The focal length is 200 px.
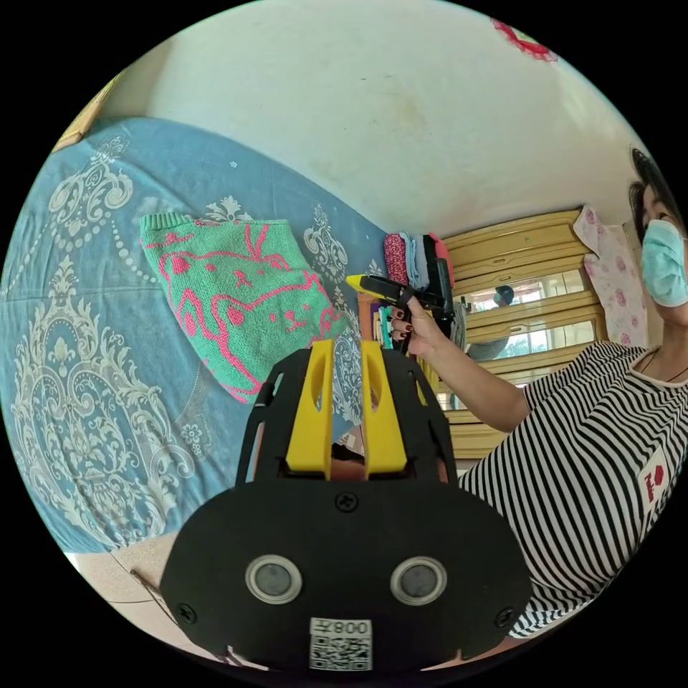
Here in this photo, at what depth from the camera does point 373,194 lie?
87.7 centimetres

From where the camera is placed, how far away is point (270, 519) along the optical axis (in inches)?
1.63

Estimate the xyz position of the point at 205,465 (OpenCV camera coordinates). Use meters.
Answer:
(-0.277, 0.224, 0.294)

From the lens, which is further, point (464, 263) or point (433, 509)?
point (464, 263)

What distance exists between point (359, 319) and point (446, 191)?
967 mm

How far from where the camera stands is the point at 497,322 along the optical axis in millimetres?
1352

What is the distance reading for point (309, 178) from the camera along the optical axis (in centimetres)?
68.2

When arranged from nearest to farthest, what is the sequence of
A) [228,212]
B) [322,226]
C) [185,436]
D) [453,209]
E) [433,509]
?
[433,509] < [185,436] < [228,212] < [322,226] < [453,209]

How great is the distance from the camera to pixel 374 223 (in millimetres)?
1170

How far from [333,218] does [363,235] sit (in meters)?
0.273

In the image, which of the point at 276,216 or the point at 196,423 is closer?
the point at 196,423

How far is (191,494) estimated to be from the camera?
0.250 metres

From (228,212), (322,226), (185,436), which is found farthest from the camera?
(322,226)

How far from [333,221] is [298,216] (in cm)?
23.4

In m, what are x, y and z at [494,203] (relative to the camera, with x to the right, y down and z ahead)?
(1.035, -1.031, 0.960)

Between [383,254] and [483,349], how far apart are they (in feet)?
3.726

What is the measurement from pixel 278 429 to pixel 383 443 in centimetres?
4.0

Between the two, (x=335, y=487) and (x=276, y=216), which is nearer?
(x=335, y=487)

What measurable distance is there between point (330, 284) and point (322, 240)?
0.190m

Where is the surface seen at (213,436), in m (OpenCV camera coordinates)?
(-0.265, 0.170, 0.326)

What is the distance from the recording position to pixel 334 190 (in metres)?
0.805

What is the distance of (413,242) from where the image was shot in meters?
1.121

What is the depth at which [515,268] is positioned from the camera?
114.9 centimetres
